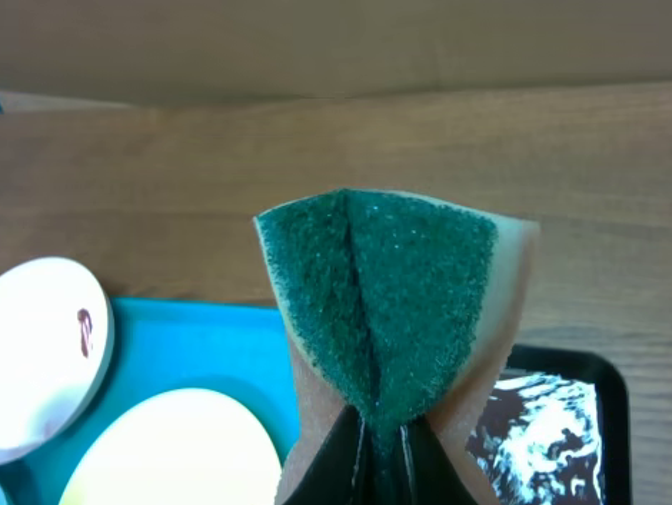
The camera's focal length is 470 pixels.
The yellow plate near [182, 458]: left or right of the hand?
Measured against the claw, the yellow plate near [182, 458] lies left.
how far is the yellow plate near [182, 458] in front of gripper along the direction its pointing
Roughly is fine.
The fingertips would come level with the yellow plate near [182, 458] after a forward move of 19 cm.
Which direction along the image's vertical axis must the gripper shift to point at the yellow plate near [182, 458]?
In the camera picture, the vertical way to aim at the yellow plate near [182, 458] is down.
